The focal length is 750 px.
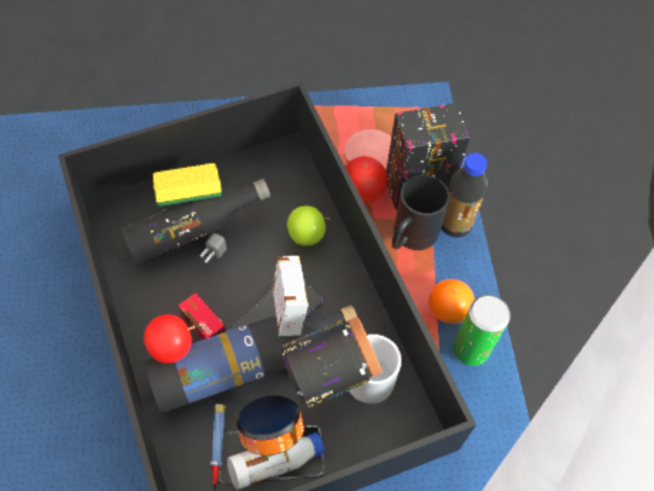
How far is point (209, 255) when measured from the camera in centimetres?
116.4

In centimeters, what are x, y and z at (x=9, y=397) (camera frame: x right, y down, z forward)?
(-45.9, 22.0, 106.0)

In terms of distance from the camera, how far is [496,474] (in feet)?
2.102

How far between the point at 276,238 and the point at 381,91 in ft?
1.172

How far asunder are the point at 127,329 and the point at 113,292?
6.9cm

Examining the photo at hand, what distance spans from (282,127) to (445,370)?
1.720 feet

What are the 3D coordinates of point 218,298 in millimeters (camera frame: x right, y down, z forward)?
(-167, 81, 1144)

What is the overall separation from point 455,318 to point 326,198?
0.296 m

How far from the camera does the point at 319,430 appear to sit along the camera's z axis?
104.0 centimetres

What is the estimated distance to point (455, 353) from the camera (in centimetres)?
110.3

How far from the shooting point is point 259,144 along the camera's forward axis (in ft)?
4.237

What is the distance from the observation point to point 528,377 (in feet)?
6.247

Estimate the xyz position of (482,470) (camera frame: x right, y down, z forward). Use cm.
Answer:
(21.0, 30.4, 103.2)

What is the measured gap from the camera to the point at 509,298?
2.013m

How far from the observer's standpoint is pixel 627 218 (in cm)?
214.5

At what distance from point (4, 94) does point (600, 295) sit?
6.107 ft

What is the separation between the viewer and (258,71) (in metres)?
2.387
